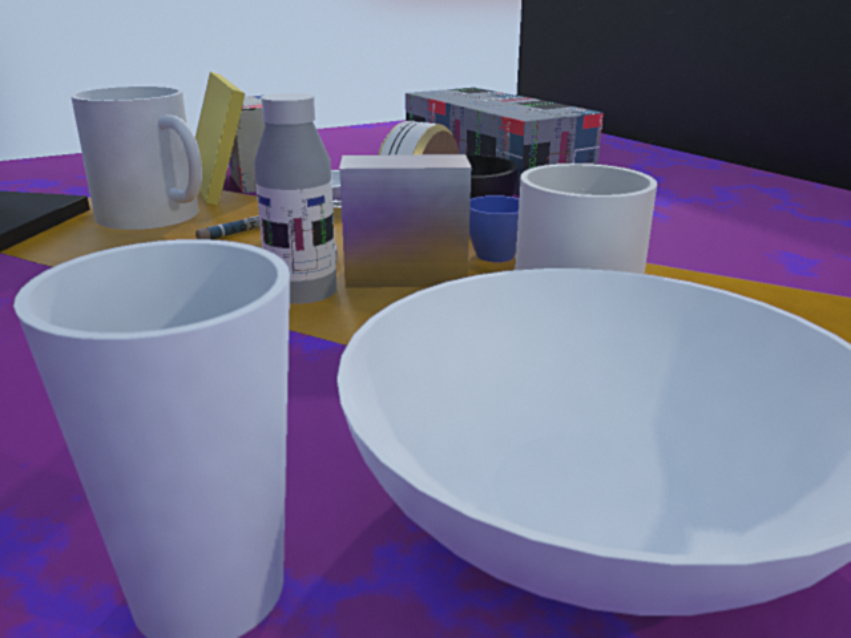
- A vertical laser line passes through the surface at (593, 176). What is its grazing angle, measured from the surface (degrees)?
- 0 deg.
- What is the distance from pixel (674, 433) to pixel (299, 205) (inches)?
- 9.5 inches.
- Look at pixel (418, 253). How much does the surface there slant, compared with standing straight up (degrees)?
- 0 deg.
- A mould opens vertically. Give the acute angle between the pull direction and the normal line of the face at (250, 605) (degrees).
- 85 deg.
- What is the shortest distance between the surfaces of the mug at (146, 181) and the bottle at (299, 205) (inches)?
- 5.0 inches.
